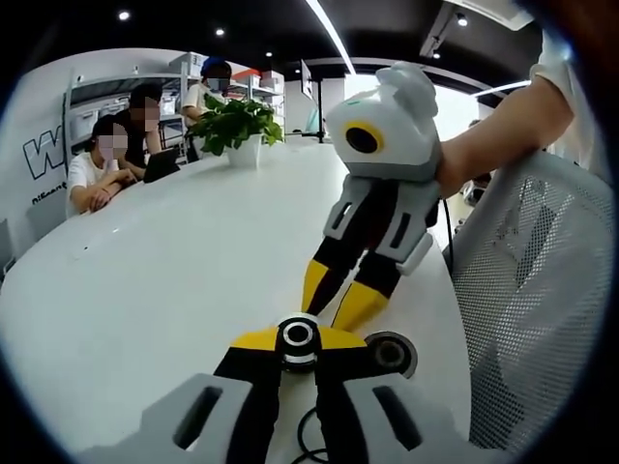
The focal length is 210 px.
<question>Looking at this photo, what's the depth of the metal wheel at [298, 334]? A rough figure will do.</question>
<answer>Depth: 13 centimeters.</answer>
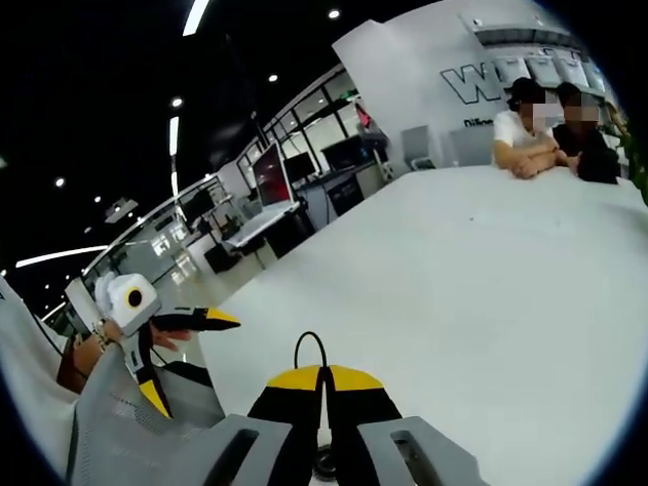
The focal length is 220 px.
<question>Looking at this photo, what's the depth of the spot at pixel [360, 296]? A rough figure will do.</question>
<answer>Depth: 35 centimeters.</answer>
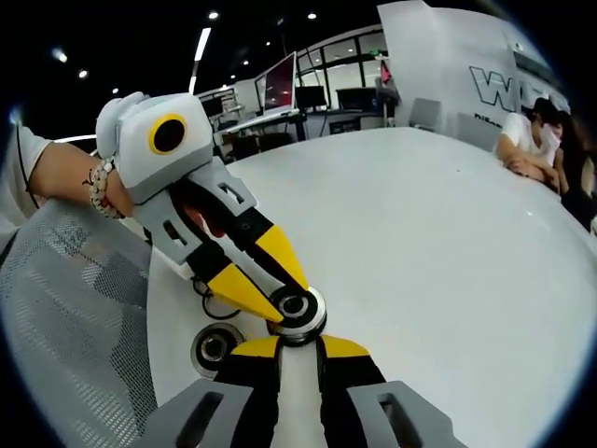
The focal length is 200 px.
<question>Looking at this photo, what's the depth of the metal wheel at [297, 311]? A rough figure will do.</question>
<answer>Depth: 12 centimeters.</answer>
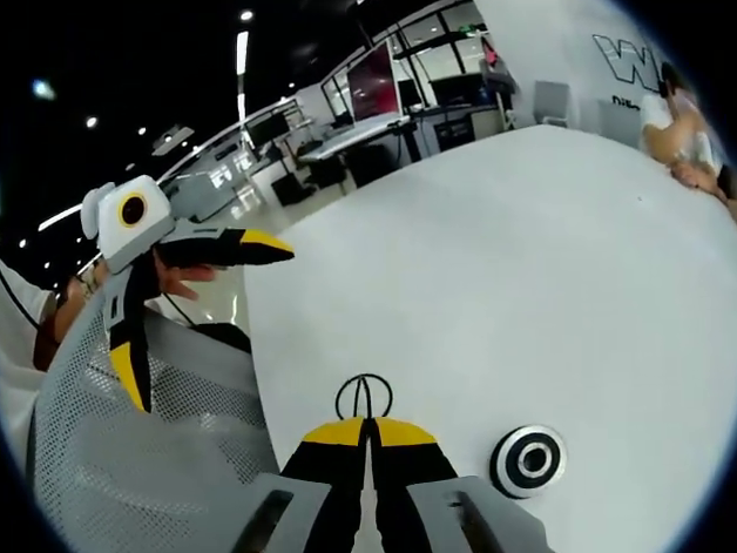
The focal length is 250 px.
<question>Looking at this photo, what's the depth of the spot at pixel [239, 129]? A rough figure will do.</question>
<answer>Depth: 407 centimeters.</answer>
